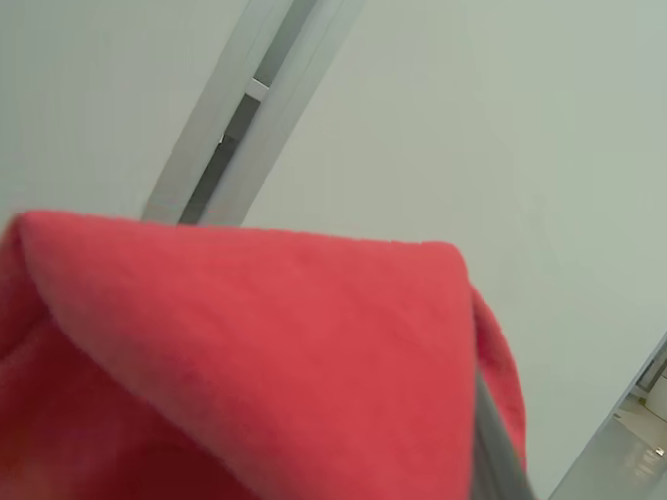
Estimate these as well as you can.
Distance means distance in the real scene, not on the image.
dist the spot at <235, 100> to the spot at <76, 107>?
13.2 centimeters
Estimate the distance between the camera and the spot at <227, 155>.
48.2 centimeters
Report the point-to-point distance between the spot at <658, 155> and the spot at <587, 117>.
21.4 centimeters
